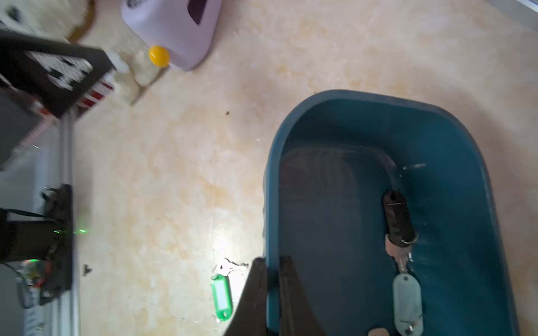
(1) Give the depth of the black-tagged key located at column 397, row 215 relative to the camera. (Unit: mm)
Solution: Roughly 181 mm from the viewpoint.
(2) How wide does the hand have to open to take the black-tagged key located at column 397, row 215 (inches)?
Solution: About 0.9 in.
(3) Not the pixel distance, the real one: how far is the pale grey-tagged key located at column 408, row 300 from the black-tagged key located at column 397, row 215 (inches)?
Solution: It's about 2.8 in.
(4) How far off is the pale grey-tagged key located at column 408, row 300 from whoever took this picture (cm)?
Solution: Close to 17.4 cm.
